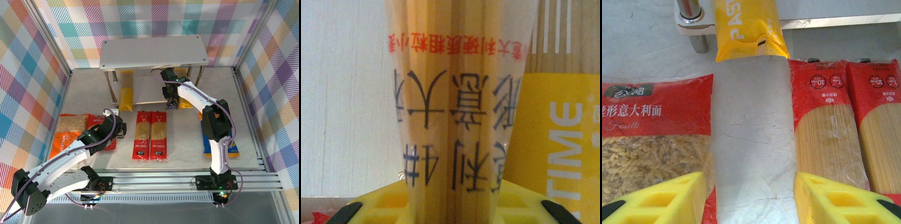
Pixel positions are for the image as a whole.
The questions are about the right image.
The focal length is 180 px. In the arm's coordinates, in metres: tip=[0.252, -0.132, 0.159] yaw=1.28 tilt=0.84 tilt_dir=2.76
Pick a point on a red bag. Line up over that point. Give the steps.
Red bag: pixel (653, 112)
Going straight down, the gripper lands at: (739, 184)
Gap right in the picture ≈ -0.096 m
Gap up in the picture ≈ 0.074 m
Picture right, in the arm's axes = (cos(yaw), sin(yaw)) = (cos(1.28), sin(1.28)) = (0.287, 0.958)
Picture up, in the arm's axes = (-sin(yaw), cos(yaw)) = (-0.958, 0.287)
Move = gap right * picture right + gap up * picture up = -0.096 * (0.287, 0.958) + 0.074 * (-0.958, 0.287) = (-0.098, -0.071) m
New position = tip + move = (0.252, -0.132) + (-0.098, -0.071) = (0.154, -0.203) m
Distance to move = sqrt((-0.098)^2 + (-0.071)^2) = 0.121 m
Lined up already (within 0.02 m)? 0.121 >= 0.02, so no
